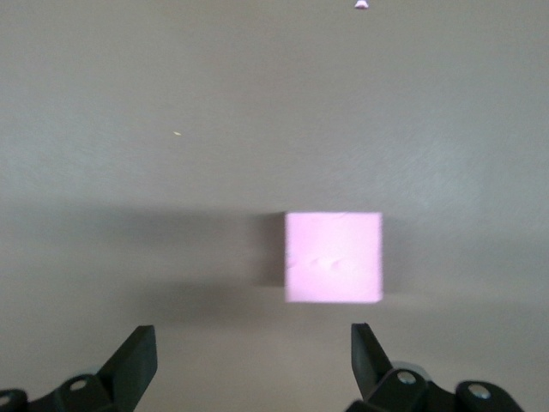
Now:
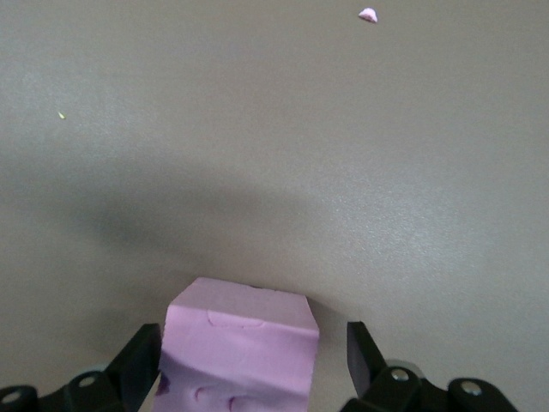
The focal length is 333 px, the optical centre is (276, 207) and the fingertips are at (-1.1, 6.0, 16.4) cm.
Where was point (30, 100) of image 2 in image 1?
[154, 130]
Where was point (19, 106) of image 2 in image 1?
[149, 136]
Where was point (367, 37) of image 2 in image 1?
[364, 19]
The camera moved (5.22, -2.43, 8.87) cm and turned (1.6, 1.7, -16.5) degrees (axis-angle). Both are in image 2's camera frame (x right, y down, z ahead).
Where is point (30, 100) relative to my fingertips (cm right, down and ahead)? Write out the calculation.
Same point in image 1: (154, 130)
Lens distortion: small
With the camera's turn undone = (154, 130) rotated by (-1.6, -1.7, 16.5) degrees = (170, 106)
Shift in x = 170 − 30 = 140 px
Pixels from centre = 170 − 276 = -106 px
Depth = (focal length × move right − pixels from centre × move ahead) / shift = (333 × 5.22 − (-106) × 8.87) / 140 = (1738.26 − (-940.22)) / 140 = 2678.48 / 140 = 19.1 cm
Right of the camera ≈ -14.3 cm
Down from the camera ≈ -6.2 cm
From the fingertips = (right, down, depth) − fingertips = (-14.3, -6.2, 19.1) − (-1.1, 6.0, 16.4) = (-13.2, -12.2, 2.7) cm
If I closed now, would that point be between the fingertips? no
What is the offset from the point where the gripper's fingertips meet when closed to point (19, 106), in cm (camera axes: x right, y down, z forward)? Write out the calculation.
Same point in image 1: (149, 136)
Lens distortion: small
With the camera's turn undone = (149, 136) rotated by (-1.6, -1.7, 16.5) degrees = (163, 110)
Shift in x = 163 − 19 = 144 px
Pixels from centre = 163 − 276 = -113 px
Depth = (focal length × move right − pixels from centre × move ahead) / shift = (333 × 5.22 − (-113) × 8.87) / 144 = (1738.26 − (-1002.31)) / 144 = 2740.57 / 144 = 19.0 cm
Right of the camera ≈ -14.9 cm
Down from the camera ≈ -5.8 cm
From the fingertips = (right, down, depth) − fingertips = (-14.9, -5.8, 19.0) − (-1.1, 6.0, 16.4) = (-13.8, -11.8, 2.6) cm
If I closed now, would that point be between the fingertips? no
